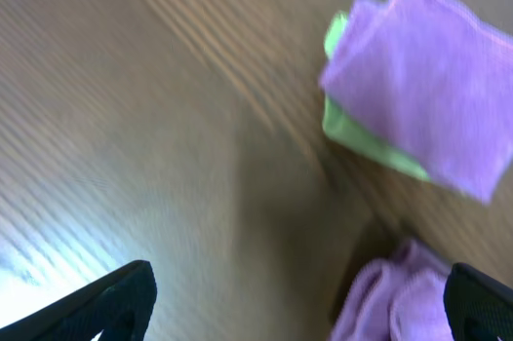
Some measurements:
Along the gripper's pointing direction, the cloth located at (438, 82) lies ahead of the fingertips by 18 cm.
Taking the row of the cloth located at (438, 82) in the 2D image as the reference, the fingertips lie below it.
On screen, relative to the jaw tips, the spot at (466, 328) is lower.
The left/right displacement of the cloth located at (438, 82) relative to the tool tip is 11 cm to the right.
